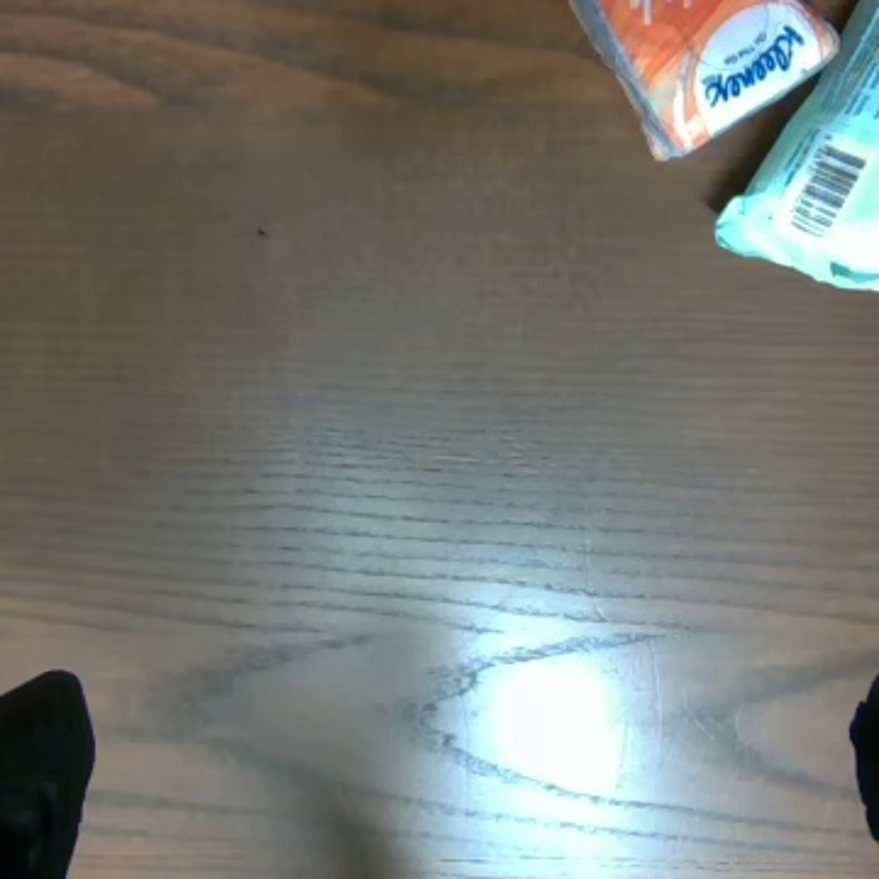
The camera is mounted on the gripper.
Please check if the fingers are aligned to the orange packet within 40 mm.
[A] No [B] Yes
A
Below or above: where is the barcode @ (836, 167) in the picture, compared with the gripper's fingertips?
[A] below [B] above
B
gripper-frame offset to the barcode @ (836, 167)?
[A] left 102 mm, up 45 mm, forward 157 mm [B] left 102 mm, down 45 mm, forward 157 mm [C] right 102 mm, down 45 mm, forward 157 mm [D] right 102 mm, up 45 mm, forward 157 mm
D
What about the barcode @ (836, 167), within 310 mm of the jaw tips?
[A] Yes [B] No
A
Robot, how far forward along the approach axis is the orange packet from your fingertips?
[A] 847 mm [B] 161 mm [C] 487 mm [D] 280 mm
B
